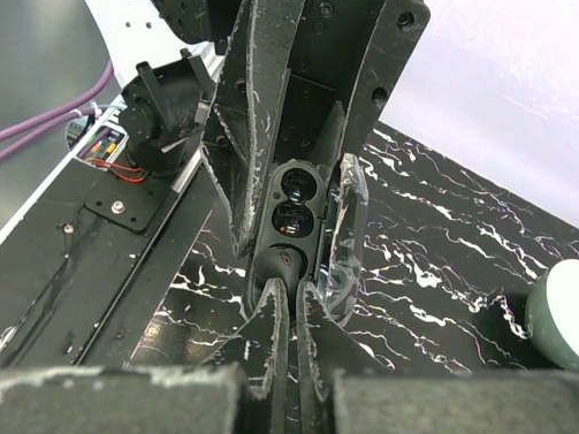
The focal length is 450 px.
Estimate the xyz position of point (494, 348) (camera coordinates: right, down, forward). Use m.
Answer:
(0.267, 0.171, 0.574)

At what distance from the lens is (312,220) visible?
0.175 meters

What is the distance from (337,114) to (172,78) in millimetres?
276

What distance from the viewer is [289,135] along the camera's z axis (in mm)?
224

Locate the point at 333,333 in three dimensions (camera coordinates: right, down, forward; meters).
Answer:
(0.009, 0.025, 0.095)

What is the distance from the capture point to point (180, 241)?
511mm

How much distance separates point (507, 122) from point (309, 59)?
59.3 cm

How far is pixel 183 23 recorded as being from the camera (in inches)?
12.27

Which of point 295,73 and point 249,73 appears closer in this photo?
point 249,73

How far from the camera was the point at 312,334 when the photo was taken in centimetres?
9.4

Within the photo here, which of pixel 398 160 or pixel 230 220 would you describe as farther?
pixel 398 160

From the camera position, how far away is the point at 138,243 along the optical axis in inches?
19.27

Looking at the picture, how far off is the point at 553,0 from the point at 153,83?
0.492 meters

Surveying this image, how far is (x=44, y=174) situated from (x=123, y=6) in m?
0.206

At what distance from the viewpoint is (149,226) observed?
0.502 meters

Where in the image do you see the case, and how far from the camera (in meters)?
(291, 218), 0.175 meters

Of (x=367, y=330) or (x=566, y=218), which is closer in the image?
(x=367, y=330)

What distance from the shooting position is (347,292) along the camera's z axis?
0.149 m
